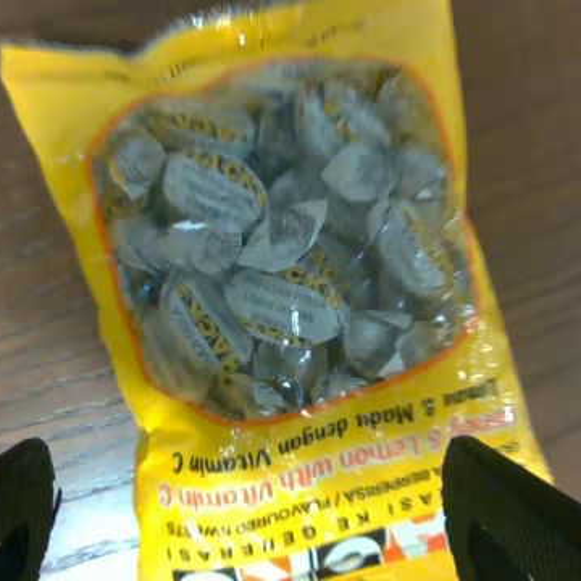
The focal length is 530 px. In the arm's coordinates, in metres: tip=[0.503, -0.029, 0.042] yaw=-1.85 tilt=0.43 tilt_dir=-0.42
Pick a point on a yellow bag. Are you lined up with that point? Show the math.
Yellow bag: pixel (313, 357)
Where the gripper would land: (235, 442)
Gap right in the picture ≈ 0.017 m
Gap up in the picture ≈ 0.020 m
Picture right, in the arm's axes = (cos(yaw), sin(yaw)) = (cos(-1.85), sin(-1.85)) = (-0.276, -0.961)
Picture up, in the arm's axes = (-sin(yaw), cos(yaw)) = (0.961, -0.276)
Move = gap right · picture right + gap up · picture up = 0.017 · (-0.276, -0.961) + 0.020 · (0.961, -0.276) = (0.015, -0.022) m
Goal = tip + move = (0.503, -0.029) + (0.015, -0.022) = (0.518, -0.051) m
Distance to move = √(0.015² + (-0.022)²) = 0.027 m
Lined up (within 0.02 m)? 0.027 ≥ 0.02, so no
